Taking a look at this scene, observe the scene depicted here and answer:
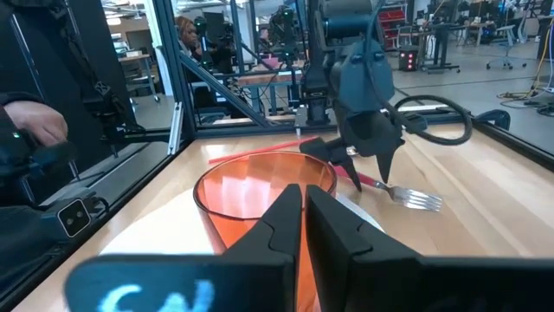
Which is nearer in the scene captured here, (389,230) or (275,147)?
(389,230)

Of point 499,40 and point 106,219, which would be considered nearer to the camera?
point 106,219

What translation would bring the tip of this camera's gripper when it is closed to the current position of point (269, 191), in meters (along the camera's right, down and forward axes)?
(-0.015, 0.007, 0.093)

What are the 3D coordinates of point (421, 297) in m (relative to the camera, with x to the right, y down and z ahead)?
(0.020, 0.019, 0.037)

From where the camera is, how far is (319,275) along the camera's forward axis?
0.086 metres

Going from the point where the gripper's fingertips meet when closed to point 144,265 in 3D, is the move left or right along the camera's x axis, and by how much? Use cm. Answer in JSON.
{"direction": "left", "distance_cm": 2.6}

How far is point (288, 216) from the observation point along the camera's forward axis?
0.076 metres

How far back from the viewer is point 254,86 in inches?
70.57

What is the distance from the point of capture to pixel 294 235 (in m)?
0.067

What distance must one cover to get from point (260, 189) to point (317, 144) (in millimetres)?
233

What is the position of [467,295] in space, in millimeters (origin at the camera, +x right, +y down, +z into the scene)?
(23, 17, 34)

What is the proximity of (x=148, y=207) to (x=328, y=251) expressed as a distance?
1.509 ft

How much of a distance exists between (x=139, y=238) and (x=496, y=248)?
443 millimetres

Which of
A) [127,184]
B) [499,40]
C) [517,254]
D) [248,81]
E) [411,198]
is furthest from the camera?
[499,40]

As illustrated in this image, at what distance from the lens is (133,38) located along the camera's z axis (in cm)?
370.0

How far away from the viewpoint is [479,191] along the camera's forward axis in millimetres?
418

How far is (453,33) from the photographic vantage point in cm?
413.4

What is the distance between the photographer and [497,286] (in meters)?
0.033

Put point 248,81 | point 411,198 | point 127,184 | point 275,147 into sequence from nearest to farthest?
point 411,198 → point 127,184 → point 275,147 → point 248,81

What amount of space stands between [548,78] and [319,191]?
15.425 feet

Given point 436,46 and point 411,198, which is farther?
point 436,46

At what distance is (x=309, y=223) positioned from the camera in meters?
0.095

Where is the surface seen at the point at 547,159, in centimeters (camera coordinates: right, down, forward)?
(45.3, 0.7, 46.2)

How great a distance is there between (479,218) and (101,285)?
0.439 m

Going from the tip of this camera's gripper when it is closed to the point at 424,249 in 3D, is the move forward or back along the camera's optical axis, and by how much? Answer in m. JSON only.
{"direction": "forward", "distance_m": 0.212}

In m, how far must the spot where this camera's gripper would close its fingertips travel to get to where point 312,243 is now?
0.019
